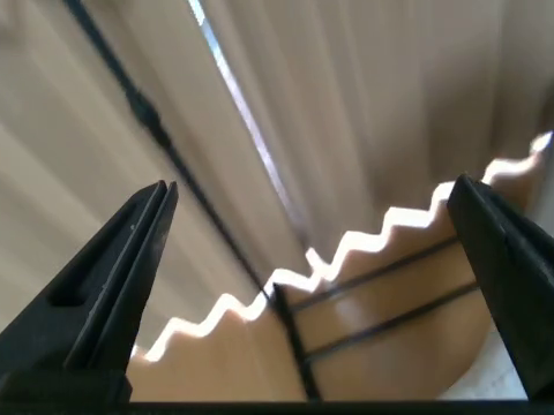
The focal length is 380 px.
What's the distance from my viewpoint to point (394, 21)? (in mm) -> 793
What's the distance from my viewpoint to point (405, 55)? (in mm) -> 861
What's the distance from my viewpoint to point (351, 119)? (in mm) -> 920
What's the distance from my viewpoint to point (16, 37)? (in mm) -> 615
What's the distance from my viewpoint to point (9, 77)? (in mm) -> 631
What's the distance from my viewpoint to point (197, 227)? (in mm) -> 1004
